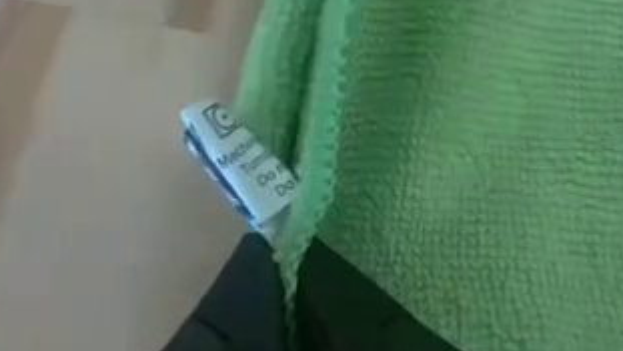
distance from the surface at (x=493, y=179) to the surface at (x=257, y=275) is roughly 0.06 metres
The surface at (x=257, y=275) is at a depth of 0.09 metres.
Relative to the camera, the surface at (x=233, y=229) sits at a depth of 0.12 metres.
The actual distance between the surface at (x=381, y=249) and the surface at (x=141, y=111) is close to 0.05 metres.
The photo places the surface at (x=141, y=111) at a depth of 0.12 metres.
